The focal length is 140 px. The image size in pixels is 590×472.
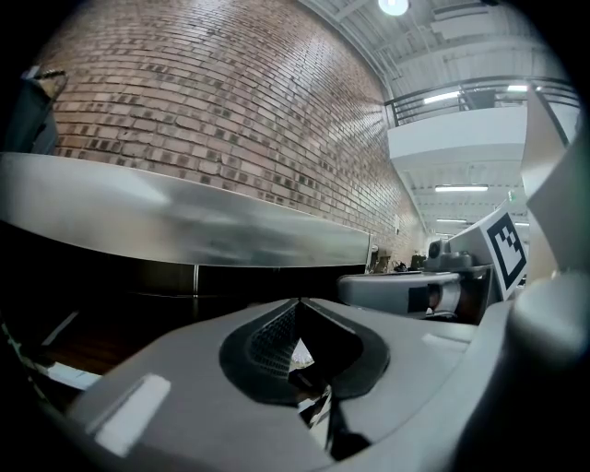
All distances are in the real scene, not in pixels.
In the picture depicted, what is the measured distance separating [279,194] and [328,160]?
54.0 cm

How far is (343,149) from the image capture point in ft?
3.611

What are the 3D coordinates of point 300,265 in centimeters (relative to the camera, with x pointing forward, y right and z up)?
(19.4, 0.6, -4.4)

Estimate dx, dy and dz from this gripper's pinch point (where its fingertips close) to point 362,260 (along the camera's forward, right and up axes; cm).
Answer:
(20.5, 15.4, -1.1)

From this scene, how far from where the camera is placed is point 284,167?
758 millimetres

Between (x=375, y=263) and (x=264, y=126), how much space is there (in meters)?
0.854

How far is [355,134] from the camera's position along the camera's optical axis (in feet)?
4.060

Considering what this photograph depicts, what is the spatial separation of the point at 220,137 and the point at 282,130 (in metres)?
0.377

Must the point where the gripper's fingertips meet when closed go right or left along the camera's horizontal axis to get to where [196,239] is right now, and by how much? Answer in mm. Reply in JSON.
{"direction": "left", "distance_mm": 101}

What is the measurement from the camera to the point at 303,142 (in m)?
0.830

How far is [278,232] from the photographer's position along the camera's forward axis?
0.169 meters

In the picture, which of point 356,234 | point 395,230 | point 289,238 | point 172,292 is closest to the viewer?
point 289,238

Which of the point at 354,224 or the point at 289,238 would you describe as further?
the point at 354,224

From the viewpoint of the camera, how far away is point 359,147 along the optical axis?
1.281m

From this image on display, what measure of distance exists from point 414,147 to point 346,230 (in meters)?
2.673

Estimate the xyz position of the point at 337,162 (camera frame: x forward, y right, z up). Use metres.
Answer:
(1.057, 0.349, 0.592)

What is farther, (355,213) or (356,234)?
(355,213)

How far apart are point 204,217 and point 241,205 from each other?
0.039m

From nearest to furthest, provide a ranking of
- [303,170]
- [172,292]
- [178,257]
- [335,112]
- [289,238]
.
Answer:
[178,257]
[289,238]
[172,292]
[303,170]
[335,112]

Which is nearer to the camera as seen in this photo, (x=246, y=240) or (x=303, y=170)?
(x=246, y=240)

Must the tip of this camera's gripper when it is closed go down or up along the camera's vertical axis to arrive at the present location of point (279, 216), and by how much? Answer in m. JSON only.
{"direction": "up", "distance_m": 0.075}

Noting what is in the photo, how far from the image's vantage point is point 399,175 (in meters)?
2.358

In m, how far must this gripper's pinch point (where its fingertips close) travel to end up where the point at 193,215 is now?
0.125

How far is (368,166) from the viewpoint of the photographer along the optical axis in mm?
1421

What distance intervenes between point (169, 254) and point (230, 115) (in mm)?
789

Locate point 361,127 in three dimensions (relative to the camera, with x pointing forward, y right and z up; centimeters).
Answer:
(132.9, 78.6, 126.7)

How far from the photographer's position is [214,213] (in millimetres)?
123
